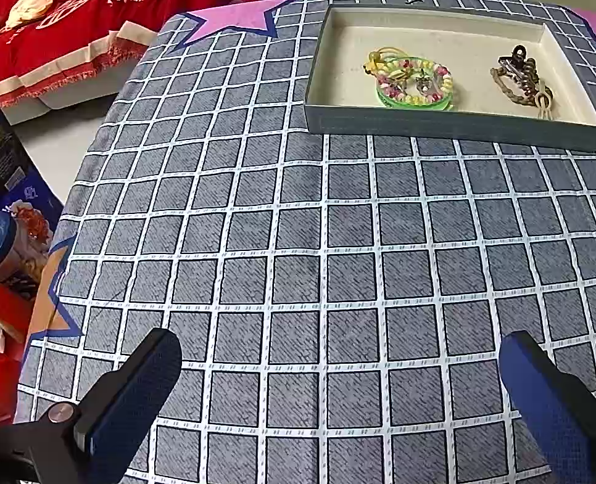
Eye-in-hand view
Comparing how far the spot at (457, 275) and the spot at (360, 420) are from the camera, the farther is the spot at (457, 275).
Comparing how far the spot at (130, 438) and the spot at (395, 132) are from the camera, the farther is the spot at (395, 132).
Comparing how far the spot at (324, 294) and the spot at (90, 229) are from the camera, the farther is the spot at (90, 229).
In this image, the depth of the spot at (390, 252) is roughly 270 millimetres.
